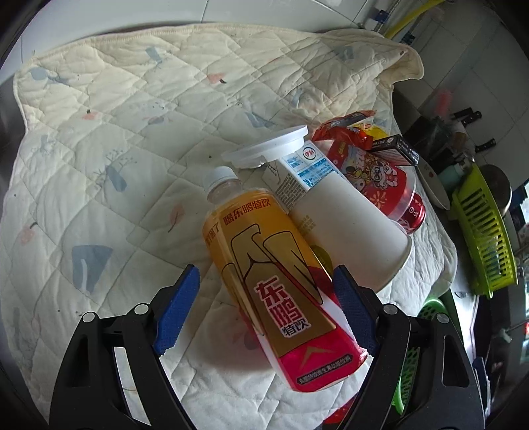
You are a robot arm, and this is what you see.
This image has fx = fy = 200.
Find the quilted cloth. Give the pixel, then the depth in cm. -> (132,139), 19 cm
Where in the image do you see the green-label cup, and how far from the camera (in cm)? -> The camera can't see the green-label cup from here.
